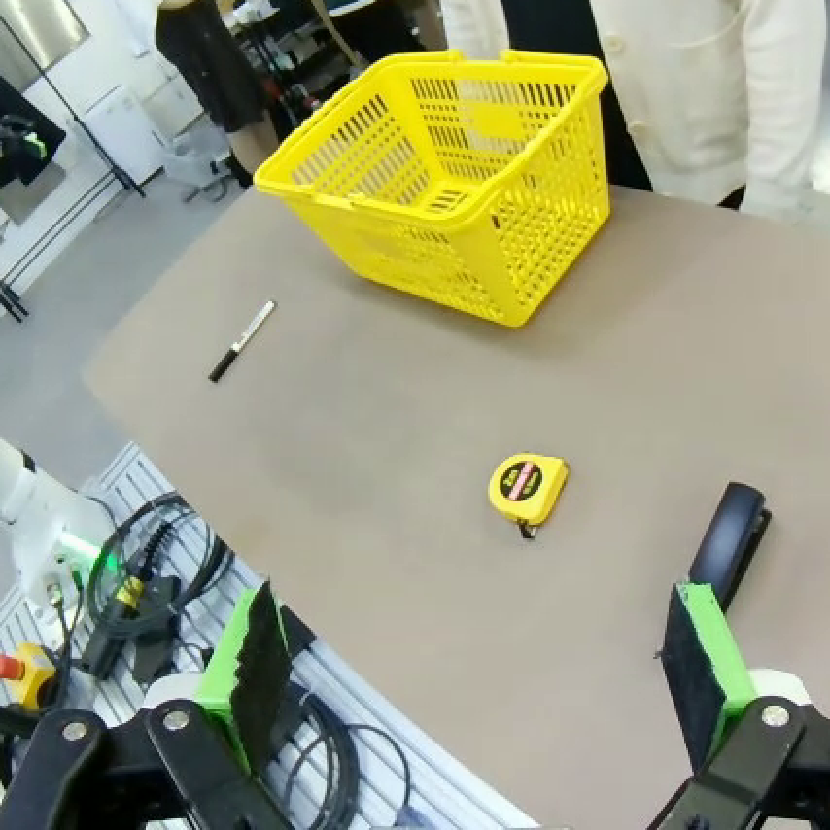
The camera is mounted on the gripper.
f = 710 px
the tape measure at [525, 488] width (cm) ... 5.8
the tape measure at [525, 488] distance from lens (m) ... 0.582
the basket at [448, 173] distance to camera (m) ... 0.892
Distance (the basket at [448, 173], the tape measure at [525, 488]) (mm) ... 480
